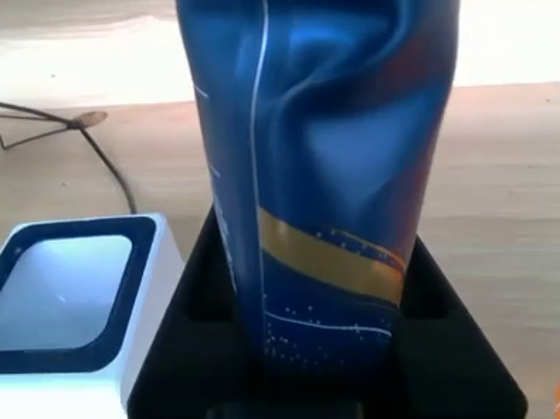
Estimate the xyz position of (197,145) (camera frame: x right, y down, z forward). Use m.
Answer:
(-0.081, -0.064, 0.451)

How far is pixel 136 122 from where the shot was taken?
50.9 centimetres

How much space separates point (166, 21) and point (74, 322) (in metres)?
0.41

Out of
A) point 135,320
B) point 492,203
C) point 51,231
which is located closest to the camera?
point 135,320

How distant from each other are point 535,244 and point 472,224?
3.8 cm

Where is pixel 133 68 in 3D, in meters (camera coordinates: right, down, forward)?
(-0.180, -0.174, 0.560)

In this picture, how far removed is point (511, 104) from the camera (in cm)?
41.7

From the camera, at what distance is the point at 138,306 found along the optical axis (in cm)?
19.6

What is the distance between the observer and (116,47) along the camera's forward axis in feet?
1.79

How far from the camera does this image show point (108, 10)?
1.696 ft

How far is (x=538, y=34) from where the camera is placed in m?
0.44

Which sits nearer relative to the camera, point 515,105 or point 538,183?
point 538,183

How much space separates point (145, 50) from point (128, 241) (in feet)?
1.27

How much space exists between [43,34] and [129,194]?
0.31 metres

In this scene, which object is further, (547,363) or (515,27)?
(515,27)

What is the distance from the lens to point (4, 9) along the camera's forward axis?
0.54 m

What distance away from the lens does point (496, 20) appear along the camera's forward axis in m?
0.43

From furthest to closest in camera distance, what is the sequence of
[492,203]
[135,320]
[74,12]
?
[74,12], [492,203], [135,320]

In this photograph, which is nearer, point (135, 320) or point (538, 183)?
point (135, 320)

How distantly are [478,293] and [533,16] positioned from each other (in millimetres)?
304

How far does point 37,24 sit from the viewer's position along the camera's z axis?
546mm

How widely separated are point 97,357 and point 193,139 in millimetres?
310

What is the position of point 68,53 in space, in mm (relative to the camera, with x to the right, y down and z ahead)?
(-264, -196, 564)
